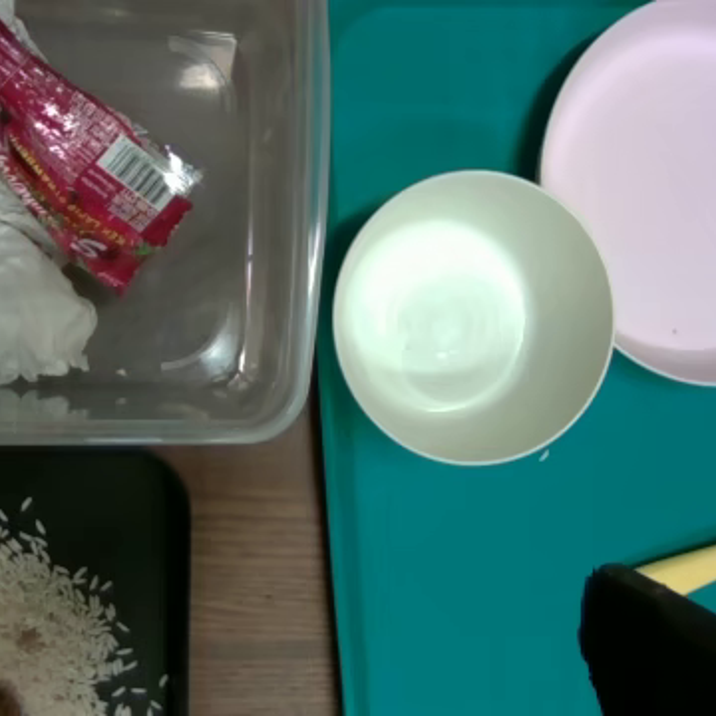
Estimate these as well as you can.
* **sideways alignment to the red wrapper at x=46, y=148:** left 87 mm
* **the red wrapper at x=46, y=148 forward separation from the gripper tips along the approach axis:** 185 mm
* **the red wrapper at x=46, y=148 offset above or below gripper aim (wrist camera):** up 37 mm
